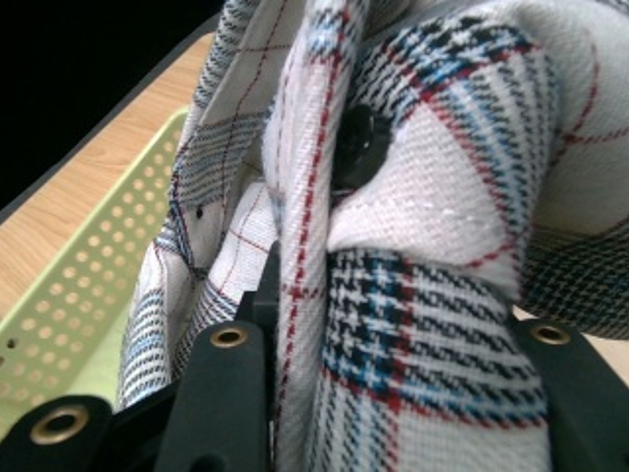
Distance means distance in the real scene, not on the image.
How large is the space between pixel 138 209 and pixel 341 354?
35.9 centimetres

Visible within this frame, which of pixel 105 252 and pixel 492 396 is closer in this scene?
pixel 492 396

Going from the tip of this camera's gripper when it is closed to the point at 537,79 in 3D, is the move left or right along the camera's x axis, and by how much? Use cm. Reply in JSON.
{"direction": "right", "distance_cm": 1.8}

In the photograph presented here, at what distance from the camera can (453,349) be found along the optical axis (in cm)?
5.4

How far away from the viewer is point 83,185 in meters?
0.50

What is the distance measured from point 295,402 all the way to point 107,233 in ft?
1.13

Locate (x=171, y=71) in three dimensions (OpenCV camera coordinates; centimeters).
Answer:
(-19.8, -22.9, 59.8)

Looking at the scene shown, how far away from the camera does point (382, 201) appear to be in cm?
6.1

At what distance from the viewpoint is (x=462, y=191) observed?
5.6 cm

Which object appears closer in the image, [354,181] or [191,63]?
[354,181]

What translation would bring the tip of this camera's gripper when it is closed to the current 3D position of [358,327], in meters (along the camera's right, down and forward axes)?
(-0.006, 0.006, -0.053)

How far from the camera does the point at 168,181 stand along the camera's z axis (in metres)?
0.40

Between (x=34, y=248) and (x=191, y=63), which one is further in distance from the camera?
(x=191, y=63)

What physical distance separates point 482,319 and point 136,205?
0.37 m

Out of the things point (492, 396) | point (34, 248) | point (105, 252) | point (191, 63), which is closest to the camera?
point (492, 396)

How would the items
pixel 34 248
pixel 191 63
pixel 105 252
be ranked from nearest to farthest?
pixel 105 252
pixel 34 248
pixel 191 63

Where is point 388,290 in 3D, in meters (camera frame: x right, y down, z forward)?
(0.010, 0.007, 0.057)

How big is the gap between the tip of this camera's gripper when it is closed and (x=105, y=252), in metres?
0.32

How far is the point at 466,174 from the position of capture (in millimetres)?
56

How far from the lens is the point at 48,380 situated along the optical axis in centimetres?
34.6

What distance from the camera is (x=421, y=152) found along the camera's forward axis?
0.06 metres

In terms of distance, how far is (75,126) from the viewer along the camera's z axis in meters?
1.23

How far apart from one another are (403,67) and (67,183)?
21.53 inches

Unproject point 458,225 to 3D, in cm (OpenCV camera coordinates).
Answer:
(1.9, -0.1, 5.6)

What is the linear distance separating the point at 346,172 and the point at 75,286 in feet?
1.16

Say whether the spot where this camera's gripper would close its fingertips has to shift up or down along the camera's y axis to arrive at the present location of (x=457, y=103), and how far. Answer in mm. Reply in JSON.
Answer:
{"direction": "up", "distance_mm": 24}
